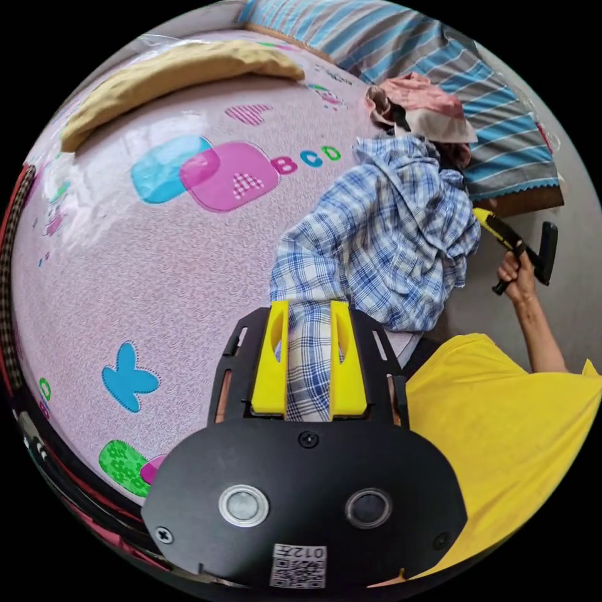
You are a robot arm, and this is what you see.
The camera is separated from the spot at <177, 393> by 6.9 inches.
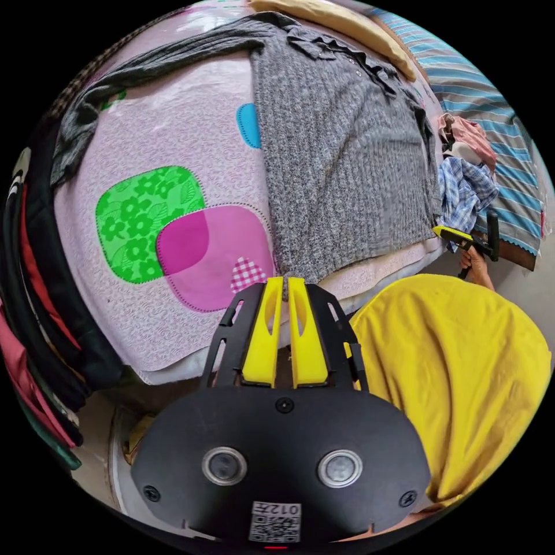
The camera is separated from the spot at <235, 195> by 8.2 inches.
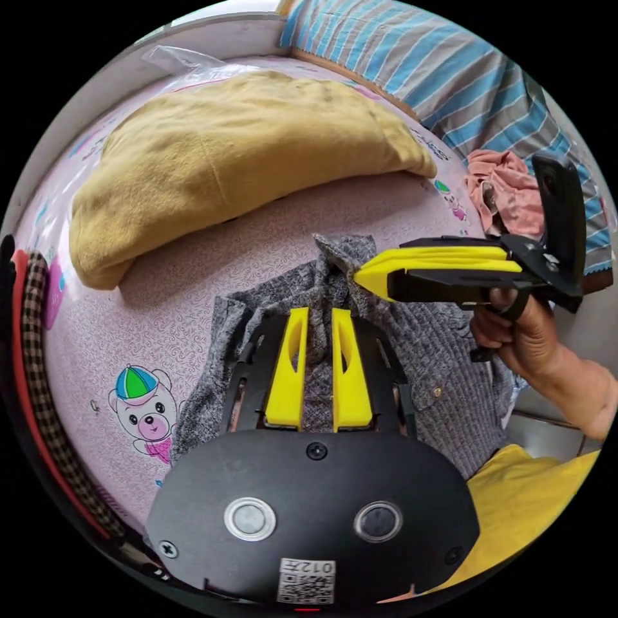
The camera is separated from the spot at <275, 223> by 8.0 inches.
